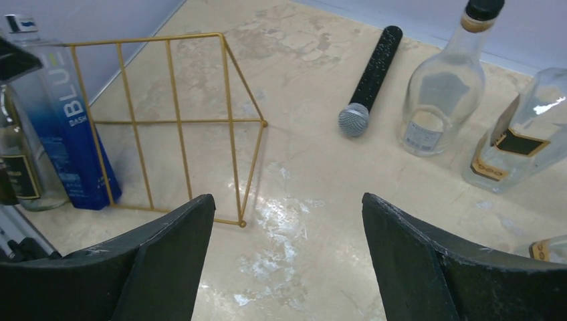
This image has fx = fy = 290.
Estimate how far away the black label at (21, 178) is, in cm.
47.5
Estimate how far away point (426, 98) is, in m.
0.367
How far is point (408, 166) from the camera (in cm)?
46.8
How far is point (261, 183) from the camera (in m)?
0.506
